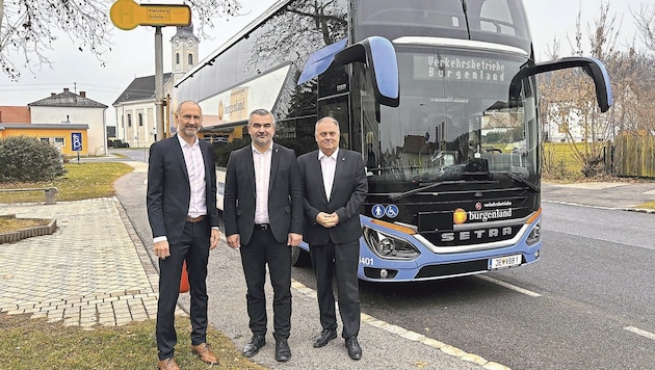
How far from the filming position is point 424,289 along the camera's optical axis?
6.56 metres

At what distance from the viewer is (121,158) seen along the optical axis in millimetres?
51812

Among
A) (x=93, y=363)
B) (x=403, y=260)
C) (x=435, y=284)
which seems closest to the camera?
(x=93, y=363)

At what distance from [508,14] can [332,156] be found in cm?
317

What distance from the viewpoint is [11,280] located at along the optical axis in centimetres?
688

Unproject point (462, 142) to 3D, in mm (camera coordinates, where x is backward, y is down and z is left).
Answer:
(-5570, -441, -1411)

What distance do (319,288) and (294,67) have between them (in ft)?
12.1

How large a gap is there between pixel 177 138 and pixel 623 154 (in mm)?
24027

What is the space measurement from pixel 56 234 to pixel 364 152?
786cm

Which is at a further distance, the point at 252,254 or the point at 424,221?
the point at 424,221

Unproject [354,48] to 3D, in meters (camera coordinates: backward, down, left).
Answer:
(-5.14, -1.32, -0.26)

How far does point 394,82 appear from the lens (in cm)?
457

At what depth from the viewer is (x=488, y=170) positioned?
568cm

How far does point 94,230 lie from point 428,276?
8256mm

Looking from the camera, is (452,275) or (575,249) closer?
(452,275)

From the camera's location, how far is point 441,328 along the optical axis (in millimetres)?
5160

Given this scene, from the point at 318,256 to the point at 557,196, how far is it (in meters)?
16.6

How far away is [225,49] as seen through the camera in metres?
10.9

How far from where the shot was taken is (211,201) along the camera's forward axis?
13.1ft

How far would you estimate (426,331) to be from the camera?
5109 mm

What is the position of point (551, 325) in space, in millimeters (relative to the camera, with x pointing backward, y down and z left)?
(-5211, 1381, -2197)

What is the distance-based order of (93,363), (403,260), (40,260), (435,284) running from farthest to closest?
(40,260), (435,284), (403,260), (93,363)

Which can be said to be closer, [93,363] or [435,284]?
[93,363]
